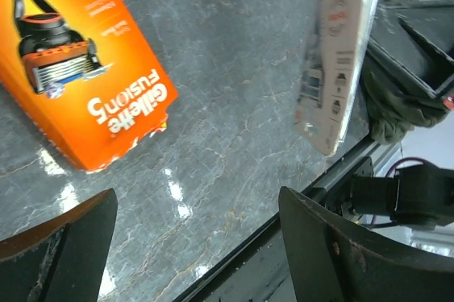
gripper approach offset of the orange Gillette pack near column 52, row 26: 10.9 cm
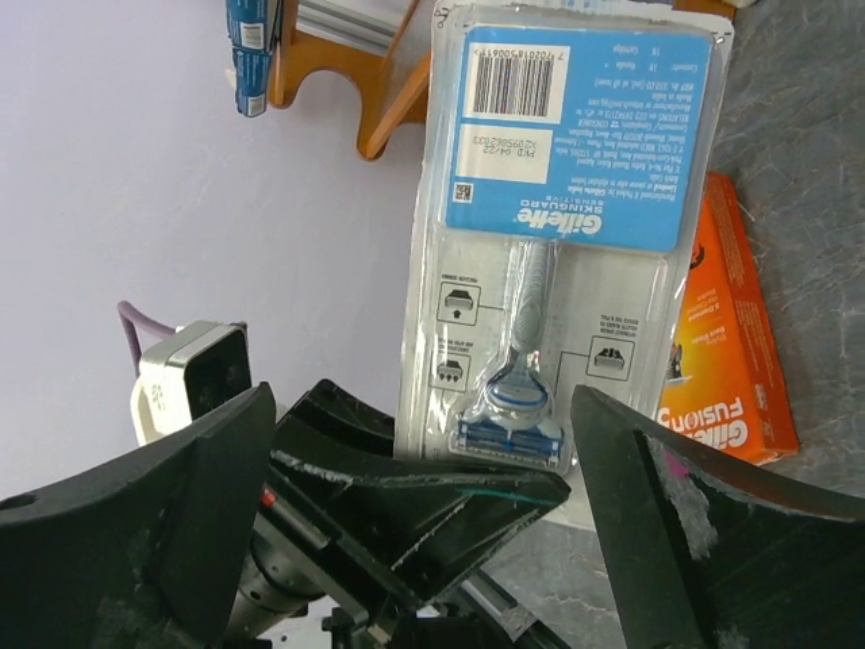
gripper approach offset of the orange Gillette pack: 7.4 cm
